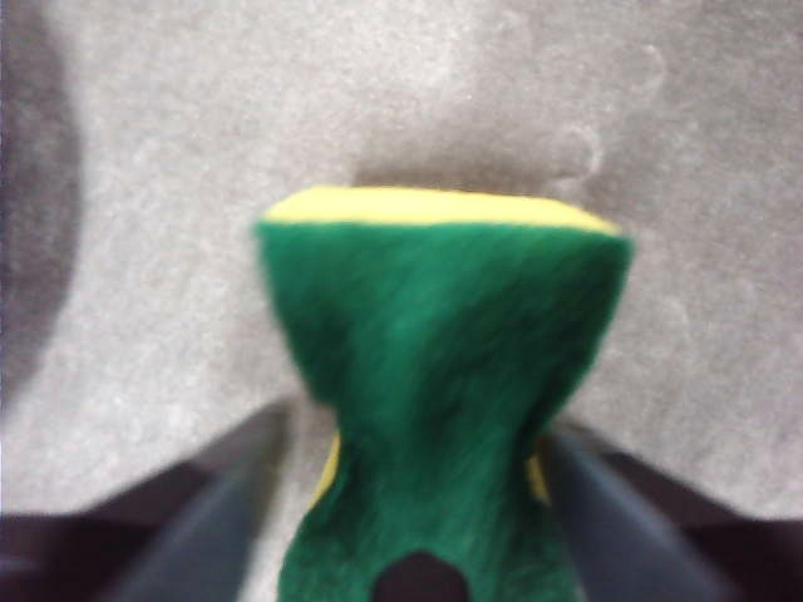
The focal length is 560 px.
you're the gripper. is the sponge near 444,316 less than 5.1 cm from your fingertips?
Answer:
yes
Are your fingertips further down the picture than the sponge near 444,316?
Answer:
yes
